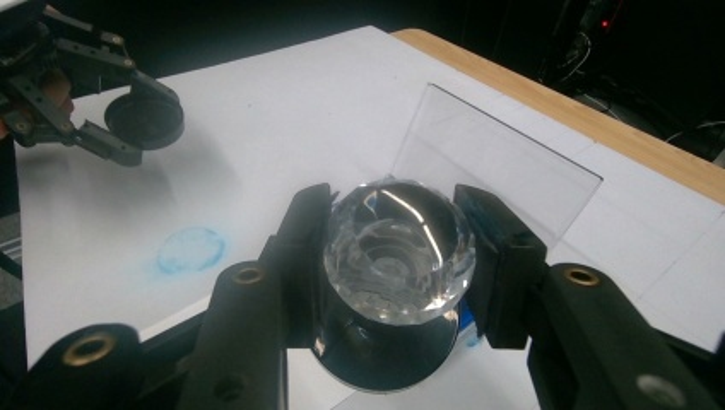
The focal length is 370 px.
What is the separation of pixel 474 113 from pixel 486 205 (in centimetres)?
18.4

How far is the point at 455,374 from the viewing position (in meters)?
0.216

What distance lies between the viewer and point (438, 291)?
8.1cm

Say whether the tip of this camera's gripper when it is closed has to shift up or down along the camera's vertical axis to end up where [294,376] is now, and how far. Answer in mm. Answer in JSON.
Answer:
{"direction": "down", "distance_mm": 93}

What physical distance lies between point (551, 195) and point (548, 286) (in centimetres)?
18.1

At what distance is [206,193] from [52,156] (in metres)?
0.172

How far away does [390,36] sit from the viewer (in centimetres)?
58.1

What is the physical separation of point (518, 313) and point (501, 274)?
10 millimetres

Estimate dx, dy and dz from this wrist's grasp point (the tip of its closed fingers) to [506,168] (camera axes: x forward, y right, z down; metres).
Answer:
(0.137, 0.089, -0.031)

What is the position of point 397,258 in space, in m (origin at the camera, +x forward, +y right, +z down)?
(0.084, 0.008, 0.012)

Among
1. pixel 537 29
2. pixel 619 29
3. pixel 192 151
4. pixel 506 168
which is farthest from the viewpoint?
pixel 619 29

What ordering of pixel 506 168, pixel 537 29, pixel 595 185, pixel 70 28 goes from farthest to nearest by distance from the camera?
pixel 537 29, pixel 70 28, pixel 506 168, pixel 595 185

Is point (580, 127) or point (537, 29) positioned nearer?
point (580, 127)

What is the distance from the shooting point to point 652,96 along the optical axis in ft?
5.144

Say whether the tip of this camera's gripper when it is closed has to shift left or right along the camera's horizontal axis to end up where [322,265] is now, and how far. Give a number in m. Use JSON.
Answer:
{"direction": "left", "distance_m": 0.018}

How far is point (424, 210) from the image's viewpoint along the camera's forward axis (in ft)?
0.287

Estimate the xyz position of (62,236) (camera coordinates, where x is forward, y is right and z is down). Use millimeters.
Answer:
(287, -233, 25)

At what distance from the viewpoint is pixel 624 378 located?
0.158ft

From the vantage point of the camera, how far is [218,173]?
34.3 centimetres

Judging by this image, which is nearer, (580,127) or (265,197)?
(265,197)

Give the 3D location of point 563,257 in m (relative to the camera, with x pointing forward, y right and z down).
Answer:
(0.278, 0.152, 0.039)

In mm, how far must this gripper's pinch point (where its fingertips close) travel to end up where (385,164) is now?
247

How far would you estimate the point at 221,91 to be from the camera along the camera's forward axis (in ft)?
1.478

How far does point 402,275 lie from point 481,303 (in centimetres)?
2.0

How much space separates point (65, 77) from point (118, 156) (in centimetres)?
9.9

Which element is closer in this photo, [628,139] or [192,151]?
[192,151]

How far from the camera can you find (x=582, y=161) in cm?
36.3
